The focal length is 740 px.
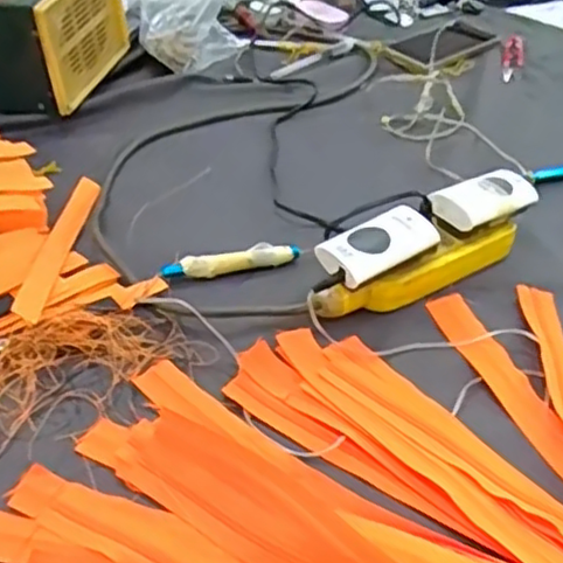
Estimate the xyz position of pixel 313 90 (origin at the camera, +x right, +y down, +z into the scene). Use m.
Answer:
(0.039, -0.224, 0.914)

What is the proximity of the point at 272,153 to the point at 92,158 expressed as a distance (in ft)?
0.611

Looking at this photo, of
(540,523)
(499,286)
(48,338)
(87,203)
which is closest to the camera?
(540,523)

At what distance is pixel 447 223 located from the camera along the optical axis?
0.636 m

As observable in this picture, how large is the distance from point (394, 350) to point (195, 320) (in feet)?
0.534

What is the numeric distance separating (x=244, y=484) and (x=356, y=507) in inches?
2.83

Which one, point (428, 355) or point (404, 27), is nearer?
point (428, 355)

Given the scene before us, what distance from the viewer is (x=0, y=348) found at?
21.73 inches

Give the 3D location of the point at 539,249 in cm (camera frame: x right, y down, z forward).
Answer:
(24.0, -2.9, 69.0)

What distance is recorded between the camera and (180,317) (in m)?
0.605

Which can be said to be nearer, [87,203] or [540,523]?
[540,523]

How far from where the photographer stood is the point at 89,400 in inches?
20.85

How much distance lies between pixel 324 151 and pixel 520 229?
230 mm

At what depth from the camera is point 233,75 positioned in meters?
0.942

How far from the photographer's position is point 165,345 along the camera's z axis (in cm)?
57.9

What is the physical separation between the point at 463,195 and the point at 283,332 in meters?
0.207

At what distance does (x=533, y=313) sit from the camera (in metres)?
0.612

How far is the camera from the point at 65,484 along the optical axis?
463 mm

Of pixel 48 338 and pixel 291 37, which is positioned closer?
pixel 48 338

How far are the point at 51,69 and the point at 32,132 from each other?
2.86 inches

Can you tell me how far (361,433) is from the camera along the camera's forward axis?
507 mm

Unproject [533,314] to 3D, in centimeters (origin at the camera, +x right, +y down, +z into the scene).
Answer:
(21.0, 2.8, 61.1)

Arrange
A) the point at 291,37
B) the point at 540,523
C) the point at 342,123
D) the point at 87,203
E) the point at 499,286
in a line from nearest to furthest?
the point at 540,523, the point at 499,286, the point at 87,203, the point at 342,123, the point at 291,37
